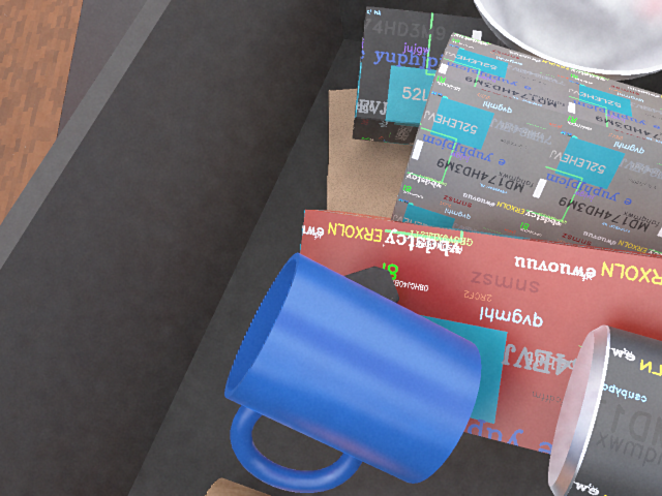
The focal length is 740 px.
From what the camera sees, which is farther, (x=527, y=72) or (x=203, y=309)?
(x=203, y=309)

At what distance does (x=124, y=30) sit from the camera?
700 millimetres

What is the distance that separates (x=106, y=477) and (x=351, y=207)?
0.779 ft

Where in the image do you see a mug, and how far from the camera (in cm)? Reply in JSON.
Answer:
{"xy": [350, 380], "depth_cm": 29.8}

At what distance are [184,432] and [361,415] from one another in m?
0.23

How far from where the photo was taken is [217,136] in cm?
47.3

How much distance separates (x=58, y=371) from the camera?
37.3 cm

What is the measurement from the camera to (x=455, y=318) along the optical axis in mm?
367

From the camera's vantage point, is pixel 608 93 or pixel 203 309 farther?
pixel 203 309

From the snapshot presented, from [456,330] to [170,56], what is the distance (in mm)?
208

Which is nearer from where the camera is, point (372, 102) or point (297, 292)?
point (297, 292)

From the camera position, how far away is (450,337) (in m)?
0.33

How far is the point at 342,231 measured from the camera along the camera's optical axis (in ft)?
1.29

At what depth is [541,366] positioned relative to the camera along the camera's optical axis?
0.35m

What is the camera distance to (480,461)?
18.22 inches

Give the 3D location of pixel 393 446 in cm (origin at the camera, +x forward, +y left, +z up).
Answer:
(30.8, -2.6, -8.2)

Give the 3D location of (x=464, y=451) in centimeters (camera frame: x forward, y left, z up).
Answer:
(46.7, -8.4, -12.8)

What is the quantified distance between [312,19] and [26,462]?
37.6cm
